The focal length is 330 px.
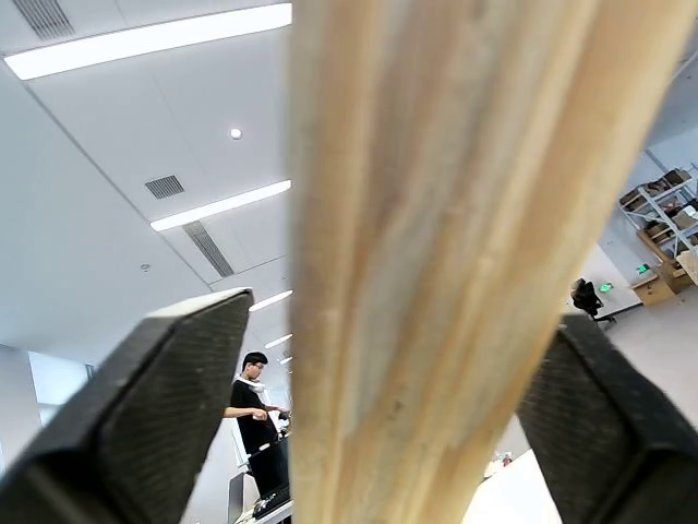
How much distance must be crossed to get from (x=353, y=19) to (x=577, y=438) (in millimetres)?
87

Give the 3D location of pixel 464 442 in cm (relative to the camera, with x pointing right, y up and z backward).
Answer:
(2.5, -4.1, -8.3)

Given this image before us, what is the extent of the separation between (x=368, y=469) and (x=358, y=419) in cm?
1.5

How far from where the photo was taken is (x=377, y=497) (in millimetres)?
94

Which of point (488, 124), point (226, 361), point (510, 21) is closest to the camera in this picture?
point (510, 21)

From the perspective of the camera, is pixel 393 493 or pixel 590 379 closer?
pixel 590 379

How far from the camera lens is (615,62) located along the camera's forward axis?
61mm

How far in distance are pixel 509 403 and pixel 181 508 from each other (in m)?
0.073

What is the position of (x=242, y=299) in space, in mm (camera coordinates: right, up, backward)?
(-34, -6, -92)

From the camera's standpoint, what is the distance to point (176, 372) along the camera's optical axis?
6.5 centimetres

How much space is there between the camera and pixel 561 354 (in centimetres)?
6.8

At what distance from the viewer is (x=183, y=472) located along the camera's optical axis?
6.7cm

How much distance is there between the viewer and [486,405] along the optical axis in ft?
0.256

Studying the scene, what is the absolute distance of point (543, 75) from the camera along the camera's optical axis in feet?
0.170

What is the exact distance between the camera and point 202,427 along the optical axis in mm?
74

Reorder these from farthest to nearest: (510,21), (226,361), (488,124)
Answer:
(226,361) > (488,124) > (510,21)

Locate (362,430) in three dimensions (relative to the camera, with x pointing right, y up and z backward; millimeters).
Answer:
(0, -41, -90)

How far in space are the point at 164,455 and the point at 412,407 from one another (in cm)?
5.4

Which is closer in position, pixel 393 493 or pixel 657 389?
pixel 657 389

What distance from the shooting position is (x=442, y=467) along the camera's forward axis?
87 mm

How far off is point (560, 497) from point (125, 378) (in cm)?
8.7

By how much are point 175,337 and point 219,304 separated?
1.7 centimetres

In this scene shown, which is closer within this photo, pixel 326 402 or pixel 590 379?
pixel 590 379
